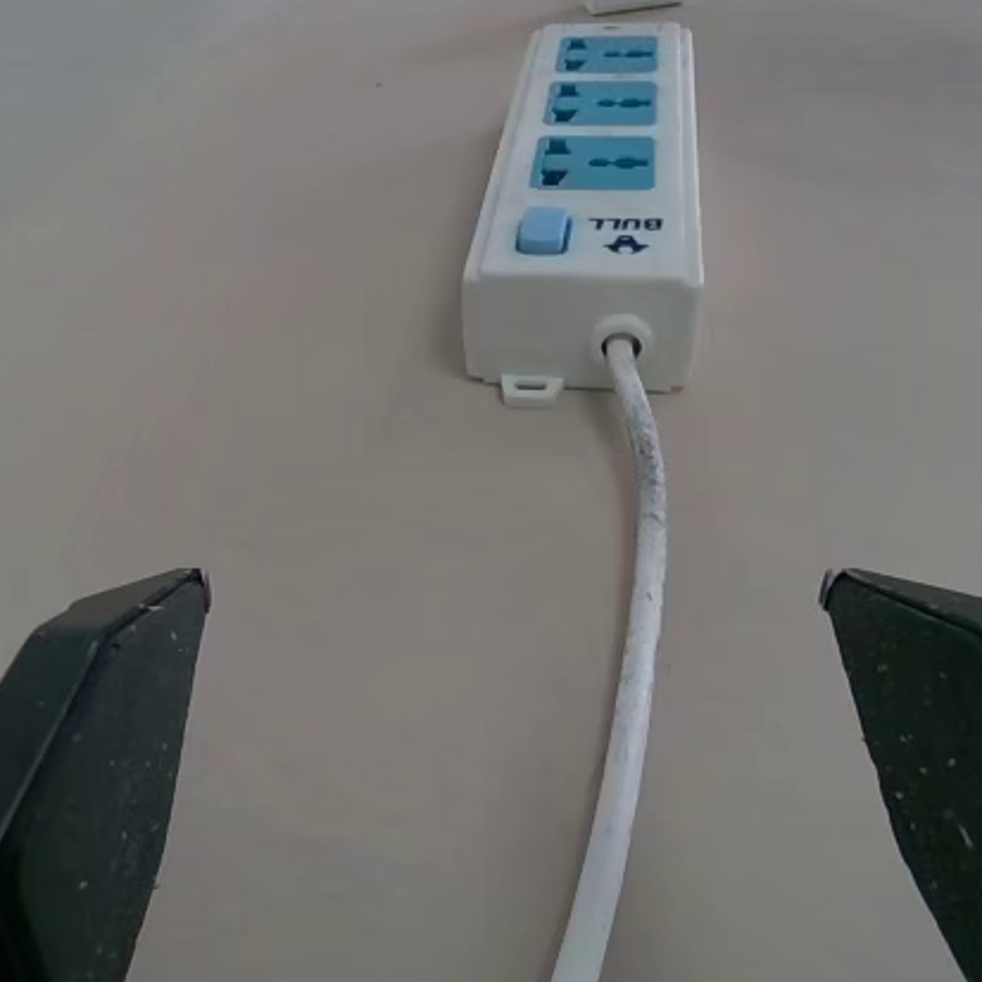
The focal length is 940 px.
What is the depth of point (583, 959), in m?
0.137
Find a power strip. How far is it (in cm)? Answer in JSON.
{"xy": [583, 257], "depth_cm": 21.9}
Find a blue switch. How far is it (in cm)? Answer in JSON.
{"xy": [548, 227], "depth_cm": 22.6}
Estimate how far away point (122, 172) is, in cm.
34.9
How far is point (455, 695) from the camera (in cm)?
17.7
